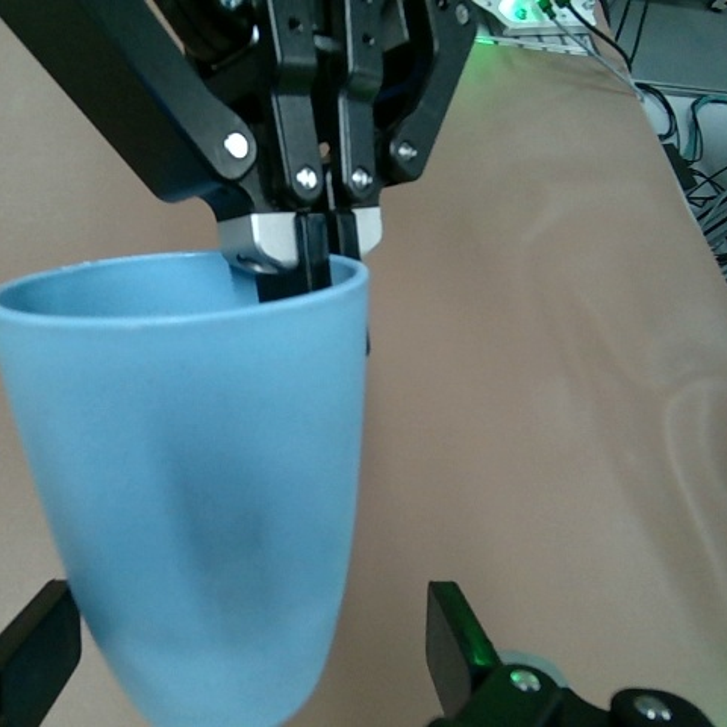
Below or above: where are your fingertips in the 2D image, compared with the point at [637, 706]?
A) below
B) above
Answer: B
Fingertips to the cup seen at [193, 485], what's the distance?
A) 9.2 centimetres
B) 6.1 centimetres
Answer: B
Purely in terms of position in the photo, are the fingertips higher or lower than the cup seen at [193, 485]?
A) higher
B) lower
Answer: B
